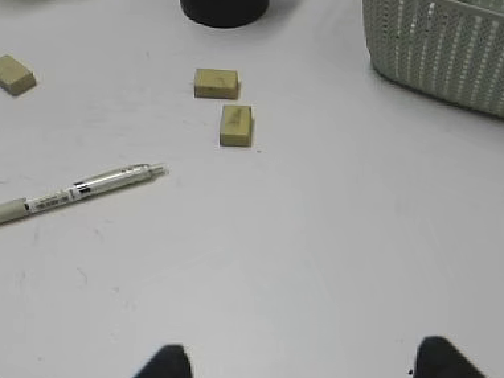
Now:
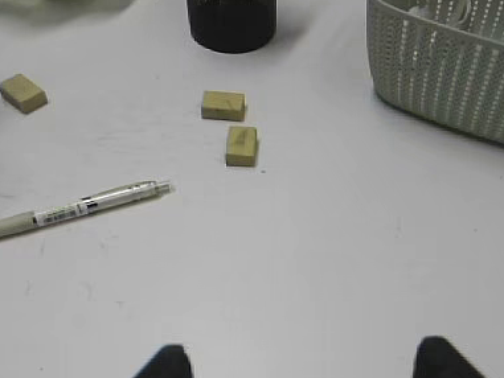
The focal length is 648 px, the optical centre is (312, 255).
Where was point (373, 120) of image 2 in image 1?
[371, 96]
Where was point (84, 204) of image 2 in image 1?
[76, 189]
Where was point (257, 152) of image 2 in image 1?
[252, 131]
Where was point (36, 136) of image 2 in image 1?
[25, 119]
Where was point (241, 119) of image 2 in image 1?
[235, 97]
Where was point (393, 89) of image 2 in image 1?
[391, 63]
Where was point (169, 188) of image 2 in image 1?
[164, 171]
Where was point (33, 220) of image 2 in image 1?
[25, 206]
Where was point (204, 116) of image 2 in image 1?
[197, 95]
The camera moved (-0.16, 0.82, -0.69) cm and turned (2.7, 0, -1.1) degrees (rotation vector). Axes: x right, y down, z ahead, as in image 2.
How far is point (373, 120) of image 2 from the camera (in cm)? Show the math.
Same point in image 1: (371, 96)
Lens distortion: small
Corrected for the turn = (371, 96) rotated by (-2.7, 0, 1.1) degrees = (373, 129)
Parallax in y = 129 - 120 = 9 px, too small to triangulate
Estimated depth ≈ 51.7 cm
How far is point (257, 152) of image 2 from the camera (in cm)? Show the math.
Same point in image 1: (252, 131)
Lens distortion: small
Corrected for the turn = (252, 131) rotated by (-2.7, 0, 1.1) degrees = (255, 161)
Parallax in y = 161 - 152 = 9 px, too small to triangulate
Estimated depth ≈ 48.8 cm
